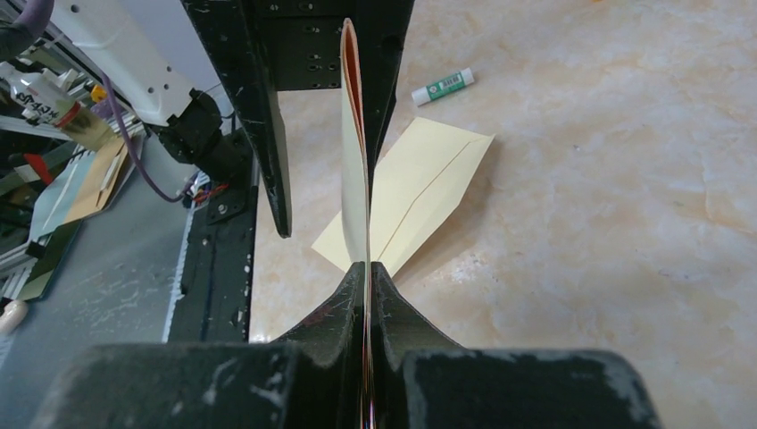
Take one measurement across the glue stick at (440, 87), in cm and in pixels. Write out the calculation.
Actual size ~ 8.1 cm
Edges: (413, 100), (472, 74)
Size in the image = sqrt((472 - 413)**2 + (100 - 74)**2) = 64 px
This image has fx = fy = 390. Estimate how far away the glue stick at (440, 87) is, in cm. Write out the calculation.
Depth = focal length * actual size / size in the image = 390 * 8.1 / 64 = 49.4 cm
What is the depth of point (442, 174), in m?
0.441
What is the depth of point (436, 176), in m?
0.445
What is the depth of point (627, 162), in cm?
35.7
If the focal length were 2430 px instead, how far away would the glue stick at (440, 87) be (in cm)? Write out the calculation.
Depth = focal length * actual size / size in the image = 2430 * 8.1 / 64 = 307.5 cm
